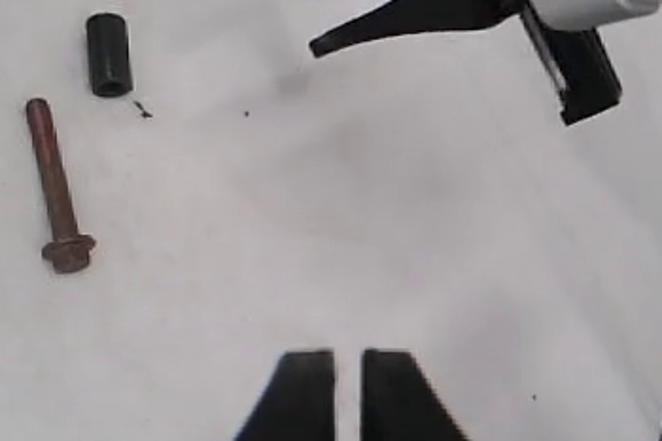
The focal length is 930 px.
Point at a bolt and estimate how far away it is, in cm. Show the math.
Location: (67, 250)
Edge pixels: (56, 131), (71, 274)
Size in the image = √((71 - 56)² + (274 - 131)²) = 144 px
Actual size ≈ 6.0 cm
Distance from the camera = focal length × actual size / size in the image = 930 × 6.0 / 144 = 38.8 cm
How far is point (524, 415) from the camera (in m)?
0.49
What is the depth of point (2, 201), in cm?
36.3
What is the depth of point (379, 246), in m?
0.47
